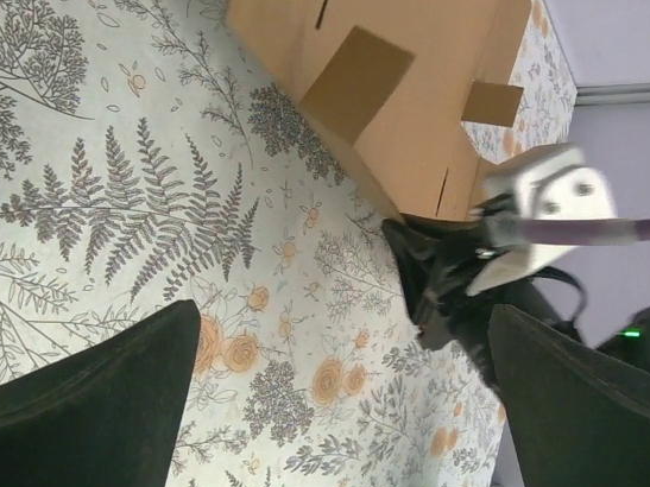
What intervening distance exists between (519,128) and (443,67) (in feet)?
0.81

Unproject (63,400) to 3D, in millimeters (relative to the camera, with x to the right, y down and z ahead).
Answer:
(-42, 25, 83)

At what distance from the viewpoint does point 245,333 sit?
14.18 inches

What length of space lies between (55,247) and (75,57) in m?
0.09

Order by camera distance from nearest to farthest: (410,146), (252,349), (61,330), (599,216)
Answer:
(599,216) → (61,330) → (252,349) → (410,146)

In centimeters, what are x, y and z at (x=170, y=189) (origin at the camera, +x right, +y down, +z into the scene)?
(-9.0, -3.2, 30.5)

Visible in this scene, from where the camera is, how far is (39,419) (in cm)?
7.6

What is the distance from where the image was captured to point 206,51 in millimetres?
313

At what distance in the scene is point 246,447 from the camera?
37.1 centimetres

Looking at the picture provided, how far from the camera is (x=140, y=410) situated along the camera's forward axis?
0.11 m

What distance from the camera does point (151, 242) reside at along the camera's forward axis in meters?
0.30

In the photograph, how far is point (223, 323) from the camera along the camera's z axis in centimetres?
34.5

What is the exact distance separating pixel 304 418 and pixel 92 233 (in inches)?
9.16

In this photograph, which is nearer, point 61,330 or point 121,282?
point 61,330

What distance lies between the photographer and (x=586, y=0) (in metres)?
0.75

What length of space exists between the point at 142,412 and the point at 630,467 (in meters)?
0.09

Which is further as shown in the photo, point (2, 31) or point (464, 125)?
point (464, 125)

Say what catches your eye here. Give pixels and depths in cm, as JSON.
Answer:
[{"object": "sheet", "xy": [204, 246], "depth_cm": 32.7}]
